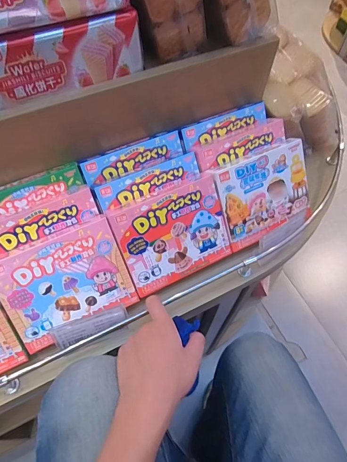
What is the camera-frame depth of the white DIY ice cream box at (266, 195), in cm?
51.4
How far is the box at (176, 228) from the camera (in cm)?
47.5
